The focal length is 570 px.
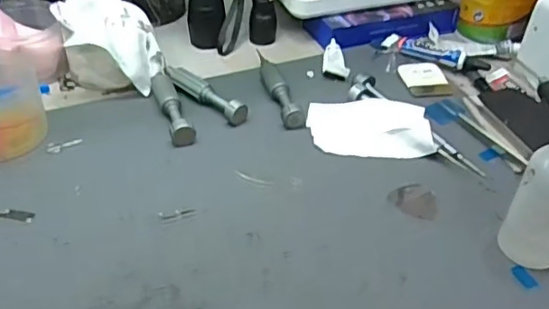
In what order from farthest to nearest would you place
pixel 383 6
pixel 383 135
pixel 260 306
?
pixel 383 6 → pixel 383 135 → pixel 260 306

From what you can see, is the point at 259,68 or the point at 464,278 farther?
the point at 259,68

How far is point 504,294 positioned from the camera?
30.7 centimetres

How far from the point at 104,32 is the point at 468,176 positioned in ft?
0.90

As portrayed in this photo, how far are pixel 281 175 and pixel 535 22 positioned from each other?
0.880 feet

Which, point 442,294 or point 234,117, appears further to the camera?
point 234,117

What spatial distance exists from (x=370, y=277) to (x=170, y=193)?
134mm

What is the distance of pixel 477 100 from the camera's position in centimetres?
45.1

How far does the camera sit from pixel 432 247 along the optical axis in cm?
33.0

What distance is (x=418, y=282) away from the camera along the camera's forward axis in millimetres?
310

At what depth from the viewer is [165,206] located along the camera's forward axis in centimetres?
34.7

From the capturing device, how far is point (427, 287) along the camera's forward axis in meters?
0.31

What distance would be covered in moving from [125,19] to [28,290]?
0.718 feet

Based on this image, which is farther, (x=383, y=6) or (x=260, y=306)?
(x=383, y=6)

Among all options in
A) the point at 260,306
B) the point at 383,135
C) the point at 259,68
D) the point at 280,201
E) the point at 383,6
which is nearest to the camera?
the point at 260,306

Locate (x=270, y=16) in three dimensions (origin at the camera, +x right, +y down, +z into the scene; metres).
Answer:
(-0.004, -0.125, 0.512)

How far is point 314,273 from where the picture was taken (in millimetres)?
316

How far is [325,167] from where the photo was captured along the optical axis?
384mm

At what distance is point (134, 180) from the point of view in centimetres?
36.4

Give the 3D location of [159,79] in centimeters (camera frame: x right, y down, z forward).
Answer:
(-8.9, -5.9, 43.9)

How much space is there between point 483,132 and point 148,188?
24.6 cm

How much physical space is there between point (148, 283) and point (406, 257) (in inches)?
5.72

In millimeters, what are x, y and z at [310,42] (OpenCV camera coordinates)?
(34, -105, 533)
